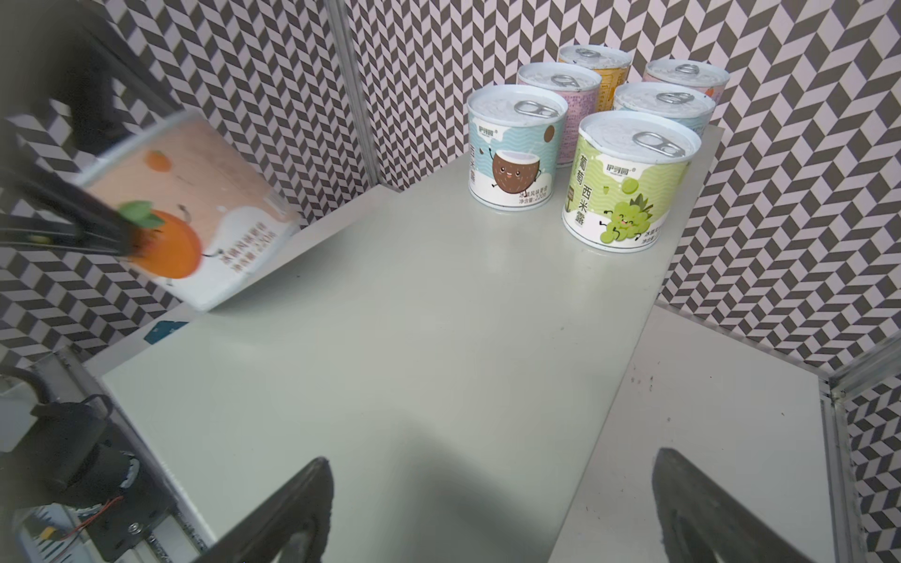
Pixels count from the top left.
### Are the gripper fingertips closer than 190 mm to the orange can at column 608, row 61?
no

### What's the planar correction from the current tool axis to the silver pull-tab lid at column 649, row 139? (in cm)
The in-plane displacement from the gripper axis to the silver pull-tab lid at column 649, row 139 amounts to 11.0 cm right and 7.9 cm up.

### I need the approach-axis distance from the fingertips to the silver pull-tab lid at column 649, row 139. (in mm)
Roughly 148 mm.

